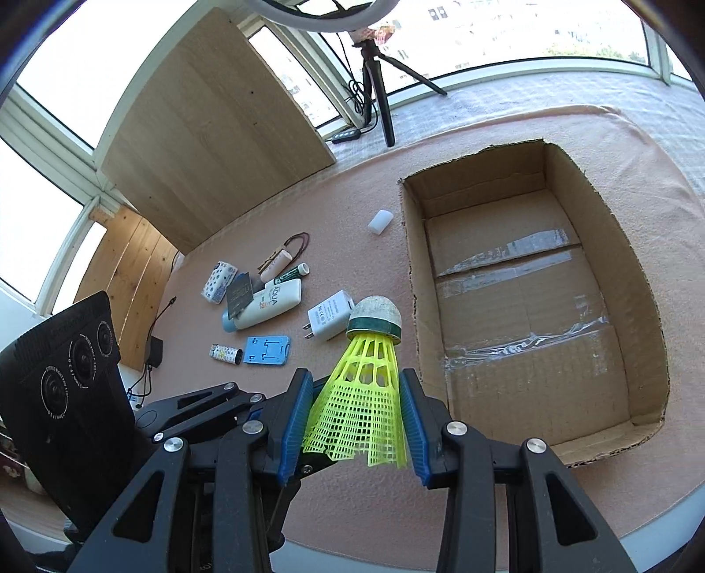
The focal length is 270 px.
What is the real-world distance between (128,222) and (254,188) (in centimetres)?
50.1

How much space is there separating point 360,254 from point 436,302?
123mm

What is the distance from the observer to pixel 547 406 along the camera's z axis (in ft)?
0.52

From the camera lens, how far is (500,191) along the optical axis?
0.24m

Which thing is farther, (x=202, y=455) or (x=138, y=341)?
(x=138, y=341)

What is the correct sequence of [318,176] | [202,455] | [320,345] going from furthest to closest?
[318,176] → [320,345] → [202,455]

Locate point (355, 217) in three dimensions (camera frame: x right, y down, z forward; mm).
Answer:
(2, -119, 354)

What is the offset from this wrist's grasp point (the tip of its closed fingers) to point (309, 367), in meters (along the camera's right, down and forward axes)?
(-0.050, 0.030, 0.162)

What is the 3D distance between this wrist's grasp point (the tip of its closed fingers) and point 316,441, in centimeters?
4.2

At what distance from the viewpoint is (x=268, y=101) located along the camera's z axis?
354 millimetres

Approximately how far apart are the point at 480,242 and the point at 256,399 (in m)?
0.23

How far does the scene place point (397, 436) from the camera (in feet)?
0.32

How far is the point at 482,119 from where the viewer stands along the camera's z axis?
314 mm

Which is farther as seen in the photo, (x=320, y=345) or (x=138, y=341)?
(x=138, y=341)

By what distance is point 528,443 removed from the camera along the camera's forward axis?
0.06 meters

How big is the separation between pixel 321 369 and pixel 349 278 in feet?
0.35

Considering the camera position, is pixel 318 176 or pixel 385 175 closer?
pixel 385 175

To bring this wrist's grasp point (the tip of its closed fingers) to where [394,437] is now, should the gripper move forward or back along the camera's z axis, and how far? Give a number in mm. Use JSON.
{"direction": "back", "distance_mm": 33}

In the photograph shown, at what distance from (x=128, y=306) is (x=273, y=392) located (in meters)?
0.62

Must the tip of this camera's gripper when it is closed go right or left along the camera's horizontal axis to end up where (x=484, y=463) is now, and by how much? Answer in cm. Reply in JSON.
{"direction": "right", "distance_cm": 3.4}

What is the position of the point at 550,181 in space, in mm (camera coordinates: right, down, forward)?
(204, -130, 206)

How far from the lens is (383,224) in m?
0.31

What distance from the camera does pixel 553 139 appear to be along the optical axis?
23.6cm

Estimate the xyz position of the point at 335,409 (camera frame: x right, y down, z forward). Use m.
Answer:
(-0.007, 0.040, 0.099)

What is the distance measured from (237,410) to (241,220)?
0.54 m

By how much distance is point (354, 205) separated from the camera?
0.37m

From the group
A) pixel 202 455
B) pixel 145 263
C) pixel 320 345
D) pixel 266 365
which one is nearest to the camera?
pixel 202 455
